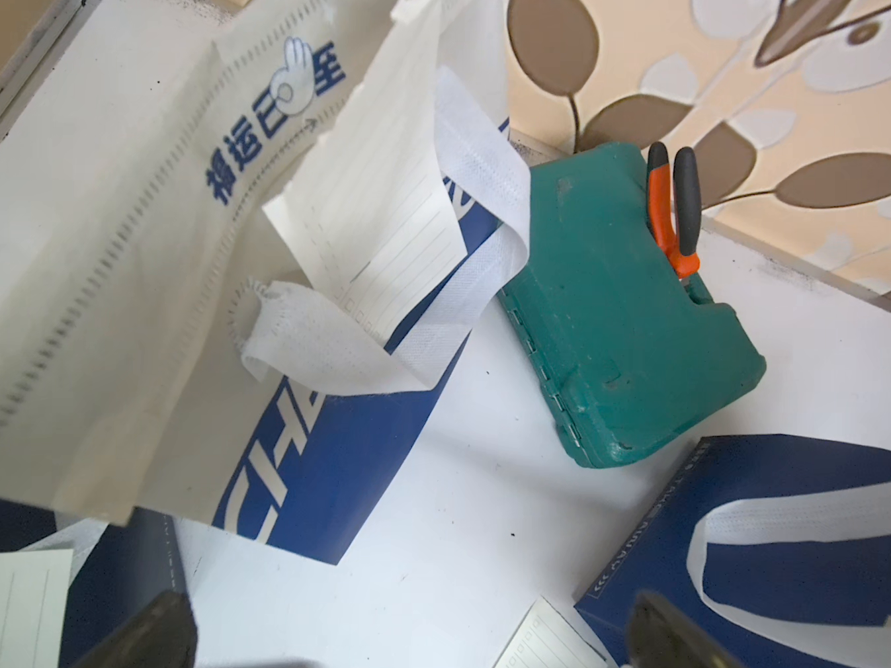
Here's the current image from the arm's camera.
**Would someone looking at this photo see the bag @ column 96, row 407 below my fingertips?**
No

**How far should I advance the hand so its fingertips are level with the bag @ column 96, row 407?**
0.3in

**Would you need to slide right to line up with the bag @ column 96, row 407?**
No

